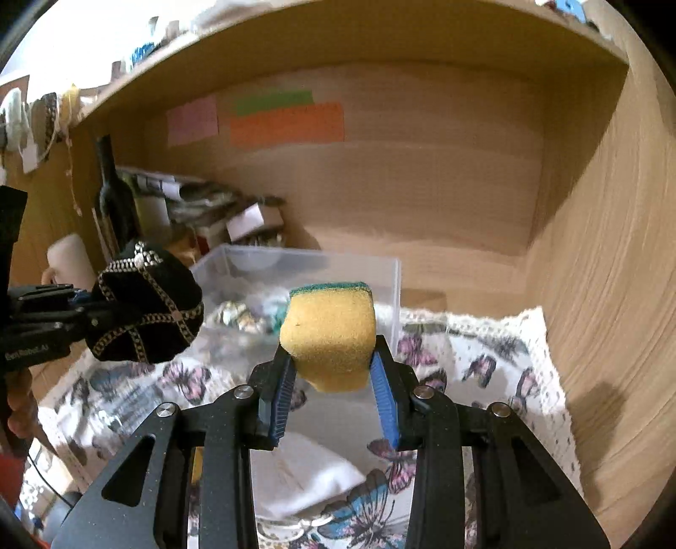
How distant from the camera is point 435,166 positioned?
0.337 meters

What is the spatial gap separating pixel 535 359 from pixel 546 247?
16.0 centimetres

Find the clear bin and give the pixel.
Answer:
[320,261]

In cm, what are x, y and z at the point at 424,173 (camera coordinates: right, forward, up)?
(13.9, 34.8, 15.8)

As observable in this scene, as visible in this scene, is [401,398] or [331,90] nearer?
[401,398]

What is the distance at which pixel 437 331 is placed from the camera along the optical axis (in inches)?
11.57

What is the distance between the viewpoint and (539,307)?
0.258m

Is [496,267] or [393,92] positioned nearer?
[393,92]

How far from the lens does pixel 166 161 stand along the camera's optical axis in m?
0.448

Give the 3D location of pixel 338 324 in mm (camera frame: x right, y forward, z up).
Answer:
(3, 113, -19)

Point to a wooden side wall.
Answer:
[611, 274]

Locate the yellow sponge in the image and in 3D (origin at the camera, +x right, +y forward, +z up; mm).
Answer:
(330, 334), at (0, 111, -23)

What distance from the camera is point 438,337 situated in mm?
286

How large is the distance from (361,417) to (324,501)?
0.086m

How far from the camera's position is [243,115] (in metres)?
0.368

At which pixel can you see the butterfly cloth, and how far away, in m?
(478, 359), 0.249 m

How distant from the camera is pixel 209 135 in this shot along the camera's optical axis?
0.401 metres

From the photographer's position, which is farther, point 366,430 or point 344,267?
point 344,267

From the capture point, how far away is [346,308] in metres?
0.117

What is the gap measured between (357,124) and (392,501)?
1.450 ft

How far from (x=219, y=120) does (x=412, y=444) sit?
0.517 meters
